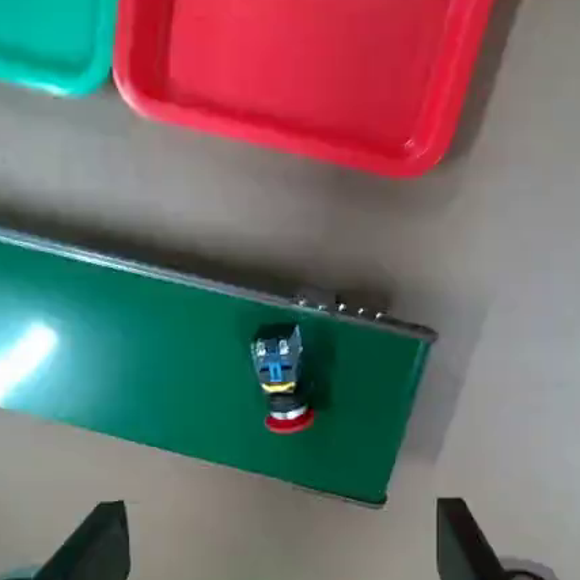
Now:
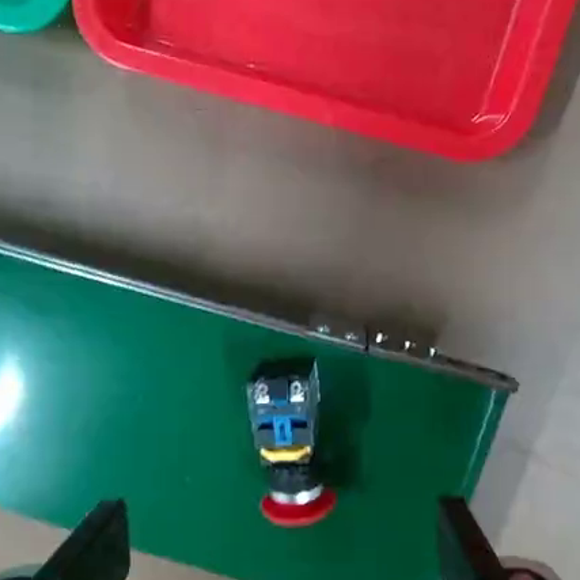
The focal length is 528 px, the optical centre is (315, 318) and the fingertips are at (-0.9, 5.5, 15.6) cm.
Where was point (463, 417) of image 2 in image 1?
[401, 359]
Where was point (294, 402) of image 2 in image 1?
[282, 354]
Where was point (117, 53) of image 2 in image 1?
[148, 111]
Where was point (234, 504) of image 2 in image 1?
[245, 420]
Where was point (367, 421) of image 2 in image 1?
[334, 363]
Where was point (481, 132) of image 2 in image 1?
[411, 158]
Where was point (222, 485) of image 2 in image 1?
[236, 408]
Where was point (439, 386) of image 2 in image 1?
[383, 339]
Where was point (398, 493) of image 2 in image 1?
[358, 411]
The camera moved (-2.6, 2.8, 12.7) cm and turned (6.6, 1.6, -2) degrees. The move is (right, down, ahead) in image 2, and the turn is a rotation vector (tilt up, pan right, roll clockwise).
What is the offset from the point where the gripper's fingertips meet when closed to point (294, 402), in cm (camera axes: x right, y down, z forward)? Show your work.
In image 1: (282, 354)
Lens distortion: small
Without the rotation = (282, 354) rotated by (-6.6, -1.6, 2) degrees = (264, 415)
Disparity in x = 264 − 294 = -30 px
Pixels from centre = 264 − 315 = -51 px
Depth = (focal length × move right − pixels from centre × move ahead) / disparity = (528 × (-2.6) − (-51) × 12.7) / (-30) = (-1372.8 − (-647.7)) / (-30) = -725.1 / (-30) = 24.2 cm
Right of the camera = (x − centre x) × depth / focal length = (294 − 315) × 24.2 / 528 = -1.0 cm
Down from the camera = (y − centre y) × depth / focal length = (402 − 318) × 24.2 / 528 = 3.9 cm
Offset = (right, down, depth) − fingertips = (-1.0, 3.9, 24.2) − (-0.9, 5.5, 15.6) = (-0.1, -1.6, 8.6) cm
Between the fingers? no
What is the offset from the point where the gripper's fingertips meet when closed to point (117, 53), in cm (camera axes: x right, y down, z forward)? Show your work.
In image 1: (148, 111)
Lens distortion: small
Without the rotation = (148, 111) rotated by (-6.6, -1.6, 2) degrees = (144, 171)
Disparity in y = 171 − 53 = 118 px
Pixels from centre = 171 − 318 = -147 px
Depth = (focal length × move down − pixels from centre × move ahead) / disparity = (528 × 2.8 − (-147) × 12.7) / 118 = (1478.4 − (-1866.9)) / 118 = 3345.3 / 118 = 28.4 cm
Right of the camera ≈ -10.8 cm
Down from the camera ≈ -14.4 cm
Offset = (right, down, depth) − fingertips = (-10.8, -14.4, 28.4) − (-0.9, 5.5, 15.6) = (-9.9, -19.9, 12.8) cm
Between the fingers? no
